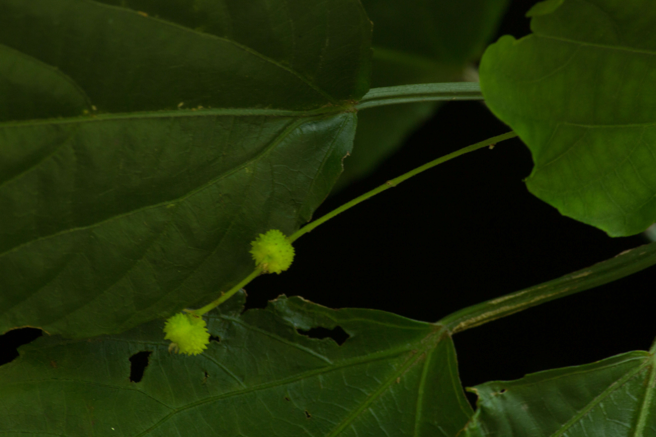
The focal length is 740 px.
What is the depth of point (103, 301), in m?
0.139
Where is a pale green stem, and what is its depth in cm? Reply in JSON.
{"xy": [354, 202], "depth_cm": 14.6}
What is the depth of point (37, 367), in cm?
14.4
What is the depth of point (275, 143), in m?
0.142
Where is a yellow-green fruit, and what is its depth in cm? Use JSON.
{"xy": [272, 251], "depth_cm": 13.6}
